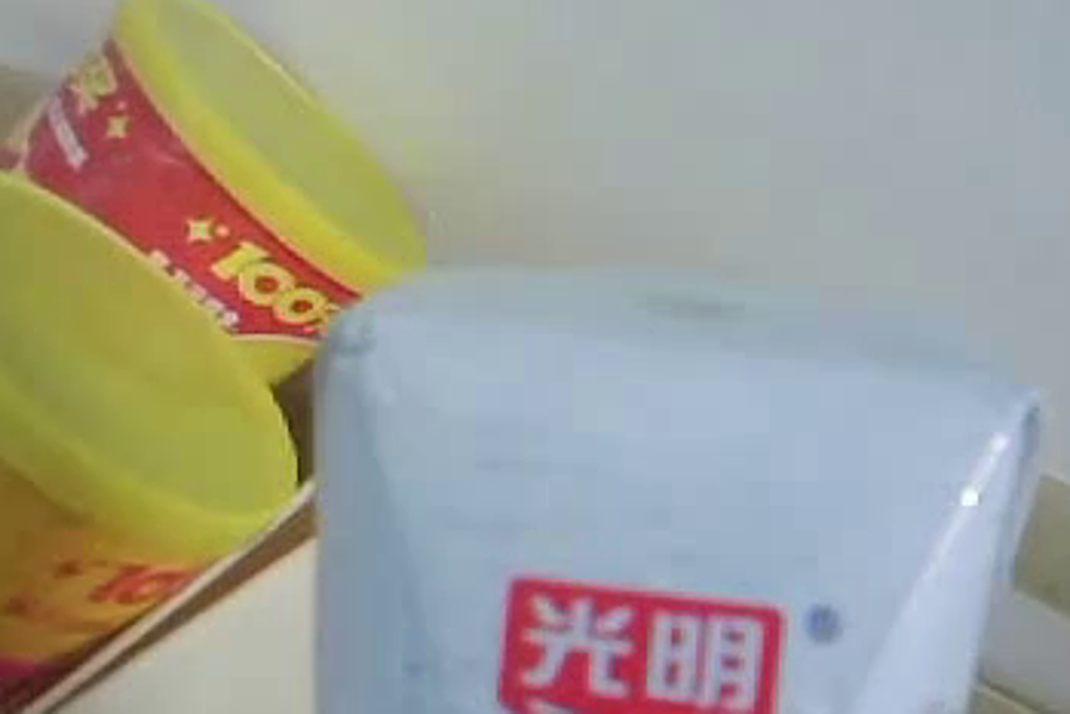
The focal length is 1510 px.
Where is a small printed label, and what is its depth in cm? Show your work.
Location: (633, 672)
Edge pixels: (503, 657), (777, 691)
Apparent span = sqrt((777 - 503)^2 + (691 - 657)^2) = 276 px
True span: about 1.6 cm
Distance = focal length * true span / apparent span = 1510 * 1.6 / 276 = 8.8 cm
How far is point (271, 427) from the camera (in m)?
0.242
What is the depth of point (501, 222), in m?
0.301
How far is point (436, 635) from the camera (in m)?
0.089
